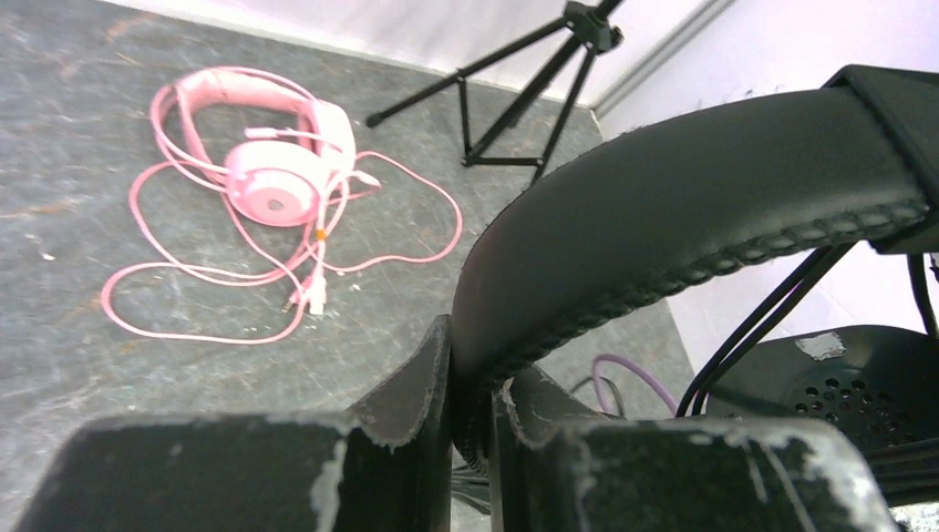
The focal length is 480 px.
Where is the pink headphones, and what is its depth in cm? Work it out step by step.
Position in the image: (275, 176)
Opposite edges: (176, 83), (333, 189)
Apparent size = √((333 - 176)² + (189 - 83)²) = 189 px
Physical size ≈ 20.4 cm
Depth = focal length · physical size / apparent size = 480 · 20.4 / 189 = 51.8 cm
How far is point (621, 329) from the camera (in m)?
0.792
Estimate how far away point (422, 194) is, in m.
0.684
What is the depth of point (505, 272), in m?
0.088
